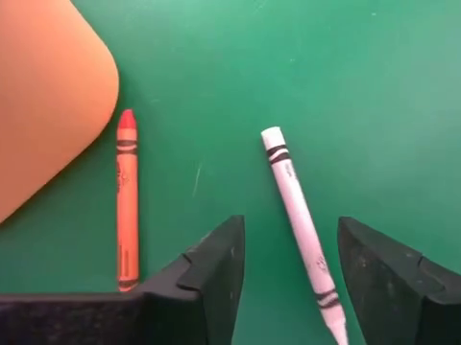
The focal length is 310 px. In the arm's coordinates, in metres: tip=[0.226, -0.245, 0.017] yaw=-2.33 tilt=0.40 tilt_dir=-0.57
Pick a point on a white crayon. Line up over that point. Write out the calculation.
White crayon: pixel (301, 222)
Spot straight below the gripper: (292, 224)
Error right in the image ≈ 0.003 m
Error up in the image ≈ 0.000 m
Image right, in the arm's axes = (cos(yaw), sin(yaw)) = (cos(-2.33), sin(-2.33)) = (-0.688, -0.725)
Image up, in the arm's axes = (-sin(yaw), cos(yaw)) = (0.725, -0.688)
Move = error right × image right + error up × image up = 0.003 × (-0.688, -0.725) + 0.000 × (0.725, -0.688) = (-0.002, -0.002) m
New position = tip + move = (0.226, -0.245) + (-0.002, -0.002) = (0.224, -0.247) m
Distance to move = √((-0.002)² + (-0.002)²) = 0.003 m
Already lined up (within 0.02 m)? 0.003 < 0.02, so yes
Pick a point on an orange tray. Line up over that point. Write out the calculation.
Orange tray: pixel (20, 105)
Spot straight below the gripper: (292, 224)
Error right in the image ≈ -0.082 m
Error up in the image ≈ 0.040 m
Image right, in the arm's axes = (cos(yaw), sin(yaw)) = (cos(-2.33), sin(-2.33)) = (-0.688, -0.725)
Image up, in the arm's axes = (-sin(yaw), cos(yaw)) = (0.725, -0.688)
Move = error right × image right + error up × image up = -0.082 × (-0.688, -0.725) + 0.040 × (0.725, -0.688) = (0.085, 0.032) m
New position = tip + move = (0.226, -0.245) + (0.085, 0.032) = (0.311, -0.213) m
Distance to move = √(0.085² + 0.032²) = 0.091 m
Already lined up (within 0.02 m)? 0.091 ≥ 0.02, so no
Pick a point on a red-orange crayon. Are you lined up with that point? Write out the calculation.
Red-orange crayon: pixel (126, 195)
Spot straight below the gripper: (292, 224)
Error right in the image ≈ -0.073 m
Error up in the image ≈ 0.011 m
Image right, in the arm's axes = (cos(yaw), sin(yaw)) = (cos(-2.33), sin(-2.33)) = (-0.688, -0.725)
Image up, in the arm's axes = (-sin(yaw), cos(yaw)) = (0.725, -0.688)
Move = error right × image right + error up × image up = -0.073 × (-0.688, -0.725) + 0.011 × (0.725, -0.688) = (0.058, 0.045) m
New position = tip + move = (0.226, -0.245) + (0.058, 0.045) = (0.284, -0.200) m
Distance to move = √(0.058² + 0.045²) = 0.073 m
Lined up (within 0.02 m)? 0.073 ≥ 0.02, so no
